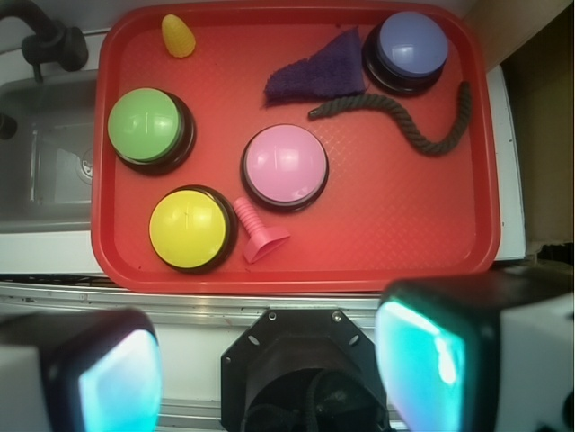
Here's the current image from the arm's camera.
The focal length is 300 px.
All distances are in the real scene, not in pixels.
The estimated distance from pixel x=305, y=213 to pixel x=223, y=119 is 135 mm.
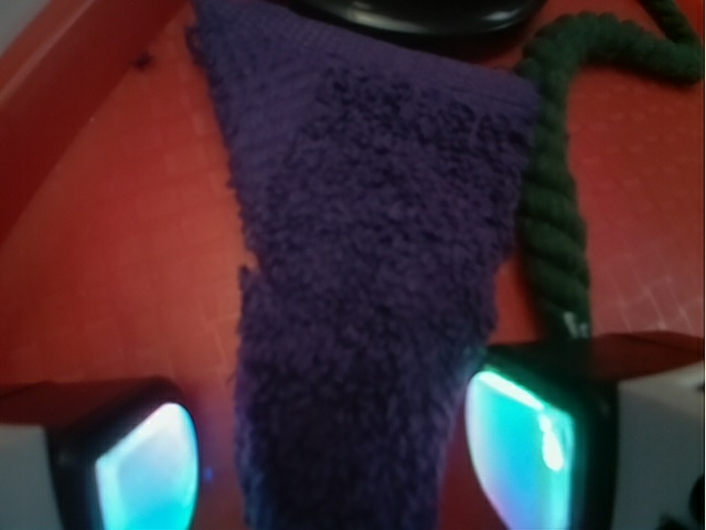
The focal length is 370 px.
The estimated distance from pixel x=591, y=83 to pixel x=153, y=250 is 129 mm.
